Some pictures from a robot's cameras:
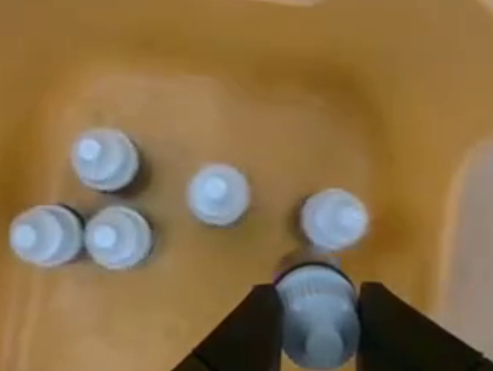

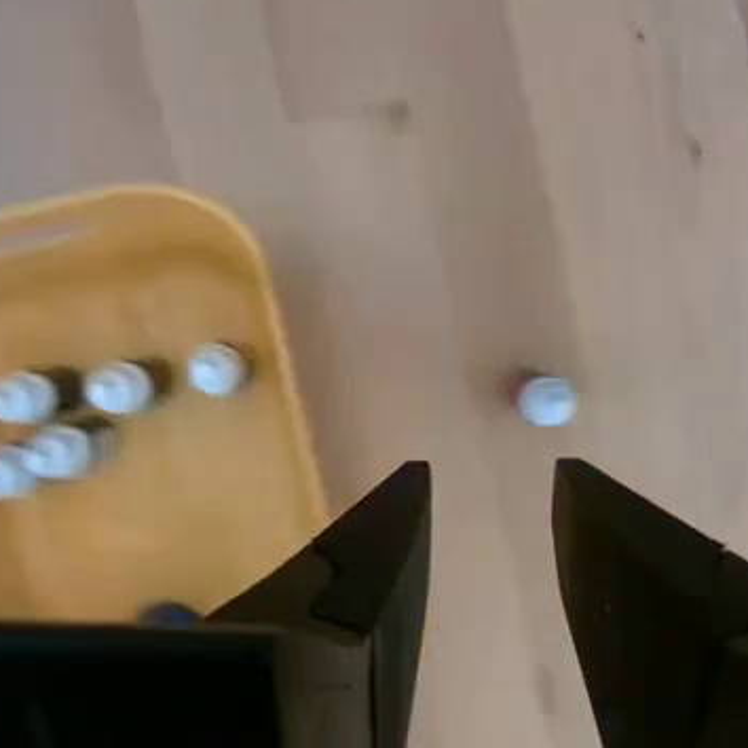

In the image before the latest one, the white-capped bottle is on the left.
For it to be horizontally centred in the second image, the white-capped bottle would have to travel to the right.
